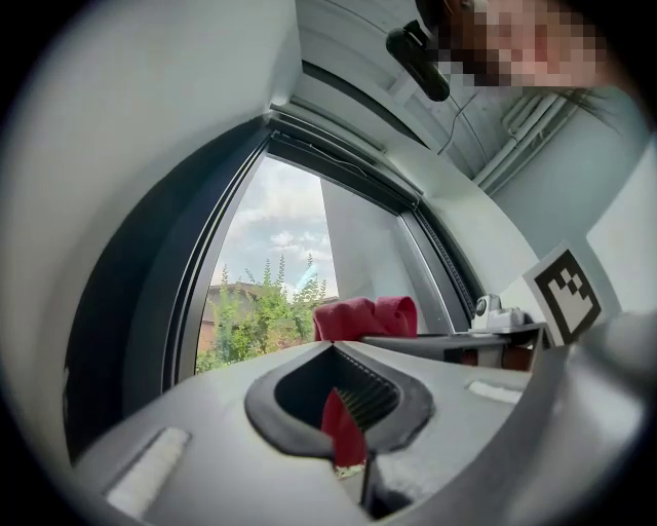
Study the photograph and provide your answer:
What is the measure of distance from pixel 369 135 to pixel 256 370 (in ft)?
4.392

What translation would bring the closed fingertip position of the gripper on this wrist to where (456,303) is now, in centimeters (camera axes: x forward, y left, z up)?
(30.9, -41.1, -7.9)

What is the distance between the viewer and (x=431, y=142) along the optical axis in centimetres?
105.3

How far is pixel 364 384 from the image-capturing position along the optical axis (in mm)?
69

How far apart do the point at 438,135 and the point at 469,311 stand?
1588 millimetres

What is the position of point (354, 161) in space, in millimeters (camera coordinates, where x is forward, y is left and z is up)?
(465, -86, 344)

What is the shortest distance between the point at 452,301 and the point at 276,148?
751 mm

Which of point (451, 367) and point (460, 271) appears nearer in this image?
point (451, 367)

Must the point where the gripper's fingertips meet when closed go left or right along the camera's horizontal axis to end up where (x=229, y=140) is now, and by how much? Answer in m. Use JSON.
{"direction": "left", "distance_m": 0.167}

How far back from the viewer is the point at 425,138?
1025mm

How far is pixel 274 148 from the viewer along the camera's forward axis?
15.67 inches

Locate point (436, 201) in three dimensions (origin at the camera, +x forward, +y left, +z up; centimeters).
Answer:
(60.8, -49.9, 28.7)

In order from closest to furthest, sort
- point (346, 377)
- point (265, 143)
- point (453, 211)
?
point (346, 377)
point (265, 143)
point (453, 211)

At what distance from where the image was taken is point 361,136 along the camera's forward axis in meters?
0.890

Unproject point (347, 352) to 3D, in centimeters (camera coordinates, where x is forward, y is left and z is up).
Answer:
(8.7, -1.1, -5.5)

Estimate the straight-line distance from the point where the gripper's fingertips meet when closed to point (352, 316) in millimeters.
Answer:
16

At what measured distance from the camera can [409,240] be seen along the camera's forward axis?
63.9cm

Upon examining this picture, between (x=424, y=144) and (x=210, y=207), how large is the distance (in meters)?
1.717

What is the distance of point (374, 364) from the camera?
0.070 metres

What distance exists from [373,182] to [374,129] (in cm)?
77.8

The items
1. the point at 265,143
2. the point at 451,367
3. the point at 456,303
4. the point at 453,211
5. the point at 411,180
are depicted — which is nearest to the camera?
the point at 451,367

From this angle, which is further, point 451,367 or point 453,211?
point 453,211

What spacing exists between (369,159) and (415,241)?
0.381 m

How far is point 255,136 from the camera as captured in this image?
27.3cm

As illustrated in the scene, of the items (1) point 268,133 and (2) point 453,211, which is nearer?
(1) point 268,133

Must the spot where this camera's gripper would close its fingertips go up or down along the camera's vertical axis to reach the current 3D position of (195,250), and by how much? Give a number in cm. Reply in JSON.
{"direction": "up", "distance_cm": 6.5}

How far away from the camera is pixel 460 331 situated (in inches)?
15.06
